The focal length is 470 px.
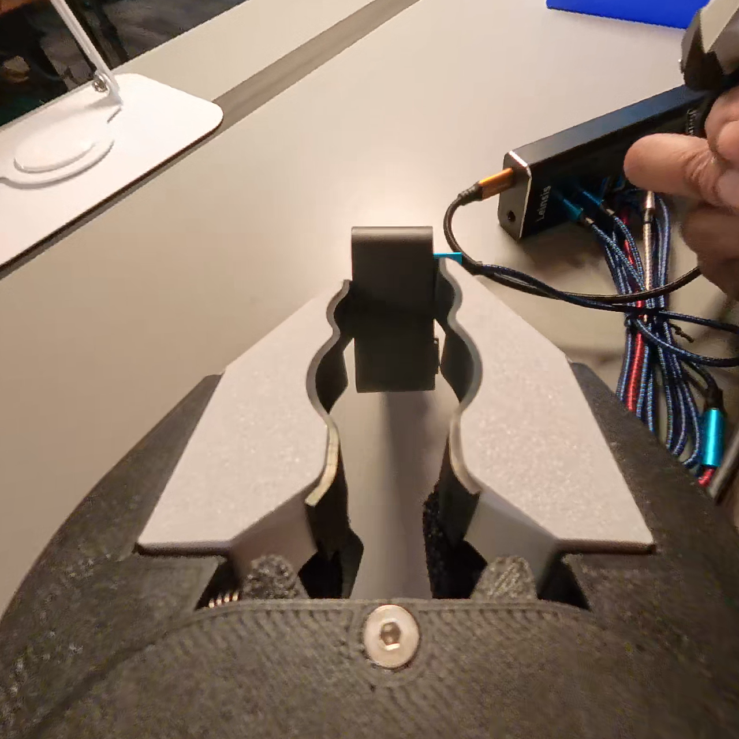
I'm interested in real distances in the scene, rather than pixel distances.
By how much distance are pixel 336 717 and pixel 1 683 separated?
0.122ft

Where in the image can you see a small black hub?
(393, 296)

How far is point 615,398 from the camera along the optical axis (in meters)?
0.09

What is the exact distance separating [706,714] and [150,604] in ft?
0.20

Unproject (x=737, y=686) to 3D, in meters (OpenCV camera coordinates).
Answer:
(0.040, 0.033, 0.052)

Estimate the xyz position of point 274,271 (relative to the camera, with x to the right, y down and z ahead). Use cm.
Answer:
(-5.6, -6.3, 27.7)

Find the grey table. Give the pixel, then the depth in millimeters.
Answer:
(255, 104), 381 millimeters

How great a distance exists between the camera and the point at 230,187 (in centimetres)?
32.5

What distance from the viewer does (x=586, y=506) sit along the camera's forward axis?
0.07m

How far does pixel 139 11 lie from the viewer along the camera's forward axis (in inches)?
111.10

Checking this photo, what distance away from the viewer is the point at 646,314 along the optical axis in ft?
0.71

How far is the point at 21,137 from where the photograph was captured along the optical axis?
0.38 meters

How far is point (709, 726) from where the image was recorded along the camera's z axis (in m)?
0.05

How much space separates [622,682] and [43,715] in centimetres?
5.9

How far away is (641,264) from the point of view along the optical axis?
9.26 inches

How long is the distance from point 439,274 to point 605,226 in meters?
0.18
